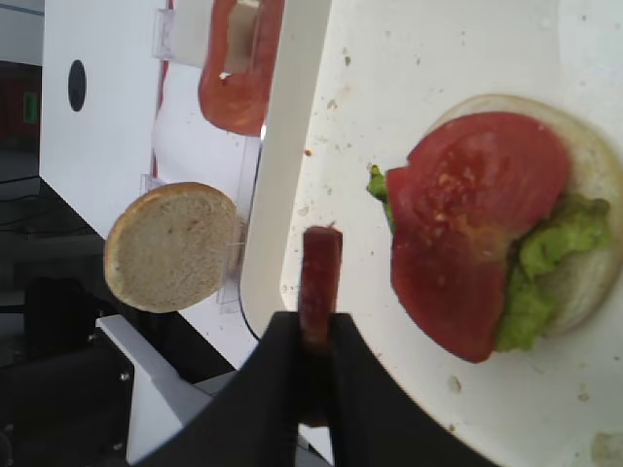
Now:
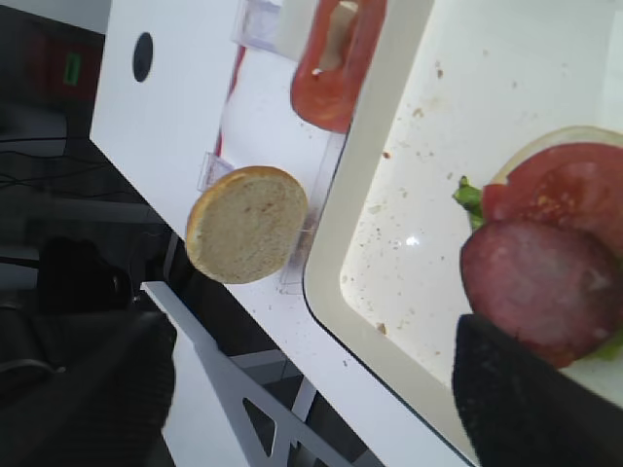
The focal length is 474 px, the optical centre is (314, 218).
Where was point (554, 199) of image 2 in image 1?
[455, 177]
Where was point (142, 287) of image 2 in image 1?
[97, 324]
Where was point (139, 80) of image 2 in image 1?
[76, 110]
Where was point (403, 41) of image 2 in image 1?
[305, 31]
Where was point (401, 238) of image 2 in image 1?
hidden
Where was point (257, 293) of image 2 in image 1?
[206, 315]
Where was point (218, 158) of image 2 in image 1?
[155, 178]
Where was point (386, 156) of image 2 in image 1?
[308, 153]
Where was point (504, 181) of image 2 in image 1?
[405, 163]
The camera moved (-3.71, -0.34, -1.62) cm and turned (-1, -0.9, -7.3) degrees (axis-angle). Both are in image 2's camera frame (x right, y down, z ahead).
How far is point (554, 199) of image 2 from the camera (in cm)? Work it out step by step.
In image 1: (455, 177)
Lens distortion: small
Without the rotation = (455, 177) rotated by (1, 0.9, 7.3) degrees = (468, 187)
Disparity in x = 468 - 554 = -86 px
Pixels from centre = 468 - 314 = 154 px
Depth = (focal length * move right - pixels from centre * move ahead) / disparity = (474 * (-3.71) - 154 * (-1.62)) / (-86) = (-1758.54 - (-249.48)) / (-86) = -1509.06 / (-86) = 17.5 cm
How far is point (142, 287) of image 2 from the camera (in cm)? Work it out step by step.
In image 1: (97, 324)
Lens distortion: small
Without the rotation = (97, 324) rotated by (1, 0.9, 7.3) degrees = (96, 287)
Disparity in x = 96 - 142 = -46 px
Pixels from centre = 96 - 314 = -218 px
Depth = (focal length * move right - pixels from centre * move ahead) / disparity = (474 * (-3.71) - (-218) * (-1.62)) / (-46) = (-1758.54 - 353.16) / (-46) = -2111.7 / (-46) = 45.9 cm
